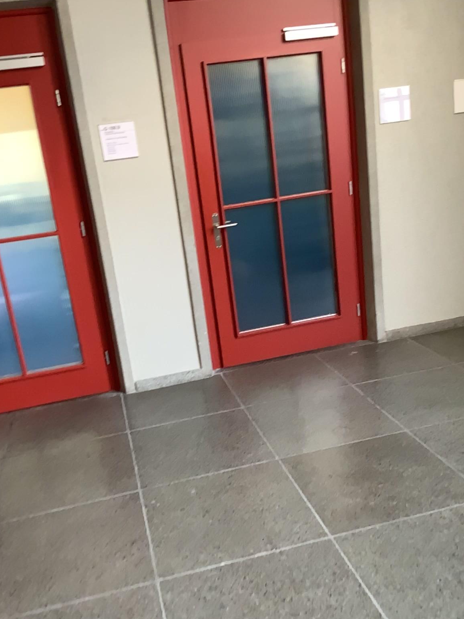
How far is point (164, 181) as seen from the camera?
4.01 meters

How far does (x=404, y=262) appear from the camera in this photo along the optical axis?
4.56 metres

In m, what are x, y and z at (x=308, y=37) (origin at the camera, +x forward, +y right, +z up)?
(4.09, 0.49, 1.72)

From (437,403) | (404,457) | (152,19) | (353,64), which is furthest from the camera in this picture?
(353,64)

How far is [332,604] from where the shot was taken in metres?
2.14

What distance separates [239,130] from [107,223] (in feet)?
3.42

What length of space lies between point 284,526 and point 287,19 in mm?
3062

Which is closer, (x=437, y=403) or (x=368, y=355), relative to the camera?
(x=437, y=403)

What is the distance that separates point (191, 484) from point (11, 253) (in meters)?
1.91

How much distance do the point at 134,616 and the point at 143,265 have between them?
234cm

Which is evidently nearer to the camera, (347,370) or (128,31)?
(128,31)

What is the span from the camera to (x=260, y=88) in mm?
4089

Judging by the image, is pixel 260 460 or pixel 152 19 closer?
pixel 260 460

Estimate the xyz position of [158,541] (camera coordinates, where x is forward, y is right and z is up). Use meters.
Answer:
(2.59, -0.30, -0.95)

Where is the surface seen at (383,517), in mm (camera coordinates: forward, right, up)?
(2575, 612, -840)

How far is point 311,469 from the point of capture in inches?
118

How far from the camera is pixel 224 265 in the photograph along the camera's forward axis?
14.1ft

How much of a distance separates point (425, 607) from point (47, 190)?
120 inches

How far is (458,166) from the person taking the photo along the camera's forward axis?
4479mm

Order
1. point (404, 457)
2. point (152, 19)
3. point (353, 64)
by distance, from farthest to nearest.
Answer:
point (353, 64) → point (152, 19) → point (404, 457)

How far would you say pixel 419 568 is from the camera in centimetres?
226

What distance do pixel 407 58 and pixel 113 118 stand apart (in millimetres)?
1961

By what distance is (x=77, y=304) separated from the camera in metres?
4.10
